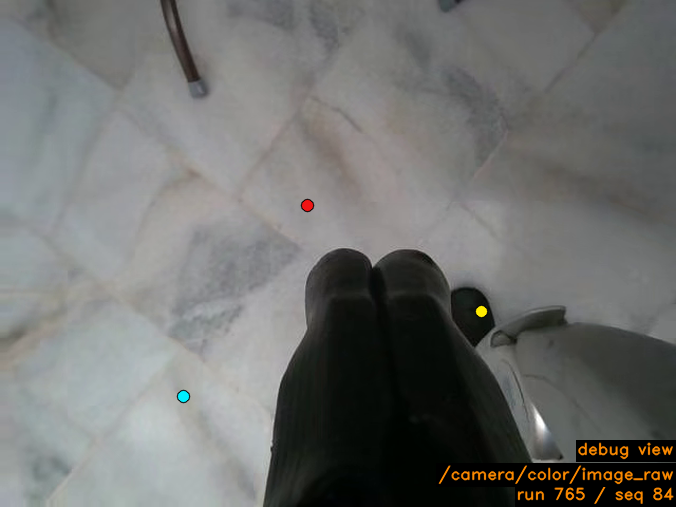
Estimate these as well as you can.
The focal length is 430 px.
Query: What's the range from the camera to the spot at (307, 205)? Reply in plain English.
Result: Close to 63.4 cm.
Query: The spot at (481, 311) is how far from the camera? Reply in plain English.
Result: Looks like 59.5 cm.
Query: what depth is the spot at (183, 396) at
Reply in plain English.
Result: It's 67.0 cm away.
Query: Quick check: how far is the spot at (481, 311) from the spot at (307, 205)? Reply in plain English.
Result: I'd say 28.5 cm.
